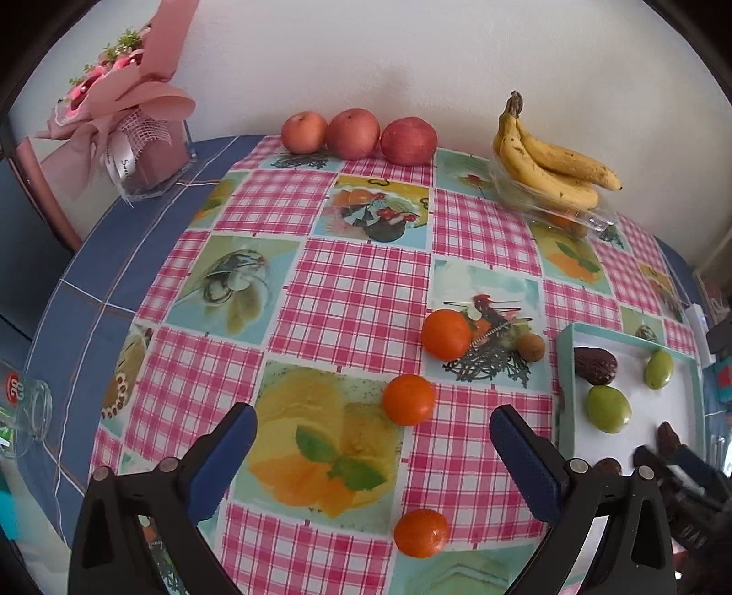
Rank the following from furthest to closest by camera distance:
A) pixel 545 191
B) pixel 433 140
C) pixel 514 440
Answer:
1. pixel 433 140
2. pixel 545 191
3. pixel 514 440

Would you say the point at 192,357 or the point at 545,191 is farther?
the point at 545,191

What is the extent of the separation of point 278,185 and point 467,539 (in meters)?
0.42

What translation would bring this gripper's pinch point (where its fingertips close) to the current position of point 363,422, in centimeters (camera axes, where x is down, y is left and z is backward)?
(3.8, 0.5, -6.4)

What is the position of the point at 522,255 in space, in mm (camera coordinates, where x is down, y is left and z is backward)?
(-73, -165, -269)

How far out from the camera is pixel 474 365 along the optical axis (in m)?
0.22

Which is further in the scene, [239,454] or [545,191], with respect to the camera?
[545,191]

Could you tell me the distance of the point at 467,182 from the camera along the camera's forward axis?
1.117ft

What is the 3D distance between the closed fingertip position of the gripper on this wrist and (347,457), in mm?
81

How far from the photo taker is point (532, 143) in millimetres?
255

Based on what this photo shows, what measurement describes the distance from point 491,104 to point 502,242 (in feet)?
0.81

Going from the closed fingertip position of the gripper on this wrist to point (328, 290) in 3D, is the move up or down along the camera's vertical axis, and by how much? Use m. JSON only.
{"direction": "up", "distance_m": 0.063}

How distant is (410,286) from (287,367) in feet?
0.42

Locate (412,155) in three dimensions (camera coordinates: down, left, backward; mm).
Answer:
(-221, -56, -324)

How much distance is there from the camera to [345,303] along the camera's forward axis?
0.24 metres

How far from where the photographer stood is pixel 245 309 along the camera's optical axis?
0.768 feet

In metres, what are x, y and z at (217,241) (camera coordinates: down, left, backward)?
(-0.090, 0.170, -0.271)

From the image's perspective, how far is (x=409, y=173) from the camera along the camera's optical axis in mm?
344

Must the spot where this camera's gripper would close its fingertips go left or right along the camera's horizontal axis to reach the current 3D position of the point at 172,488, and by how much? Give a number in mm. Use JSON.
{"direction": "left", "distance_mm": 53}

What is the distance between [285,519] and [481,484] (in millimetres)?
145

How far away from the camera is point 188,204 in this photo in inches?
12.14

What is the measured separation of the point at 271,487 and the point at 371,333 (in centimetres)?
14.4

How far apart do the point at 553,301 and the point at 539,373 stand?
3.29 inches

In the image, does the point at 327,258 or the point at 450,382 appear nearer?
the point at 450,382

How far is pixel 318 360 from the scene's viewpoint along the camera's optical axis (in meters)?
0.21

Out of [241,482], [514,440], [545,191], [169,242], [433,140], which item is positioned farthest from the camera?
[433,140]

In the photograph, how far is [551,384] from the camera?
0.689 feet
